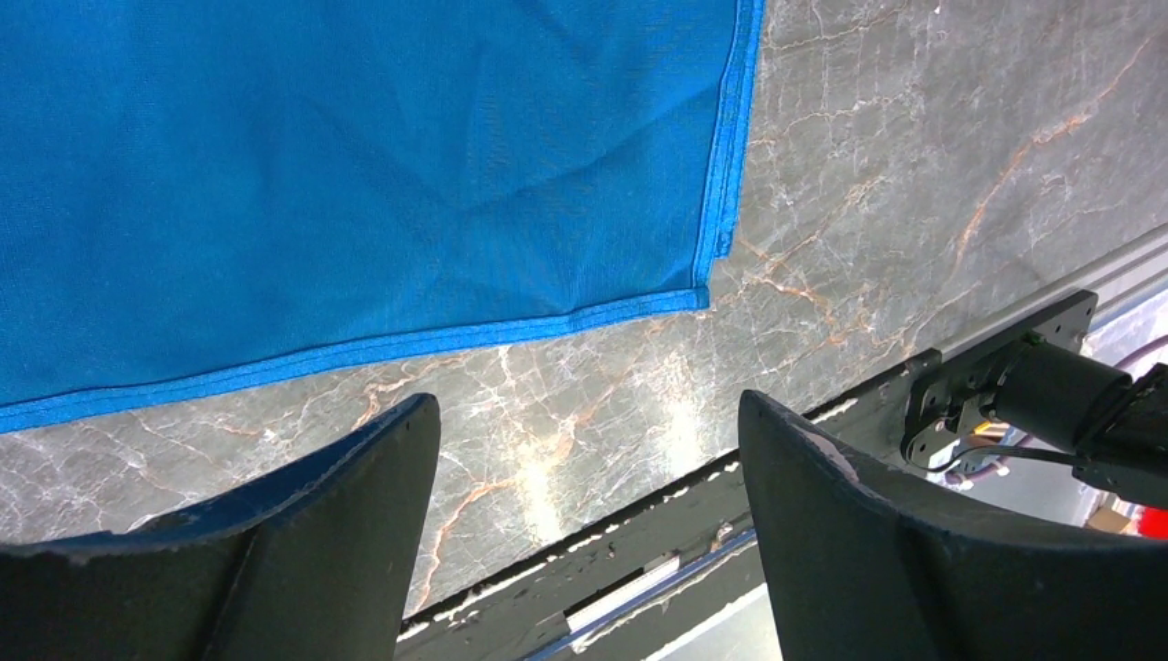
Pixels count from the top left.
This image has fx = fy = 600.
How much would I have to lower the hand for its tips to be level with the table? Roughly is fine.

76 mm

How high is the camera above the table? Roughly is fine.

187 mm

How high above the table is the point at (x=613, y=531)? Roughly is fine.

0 mm

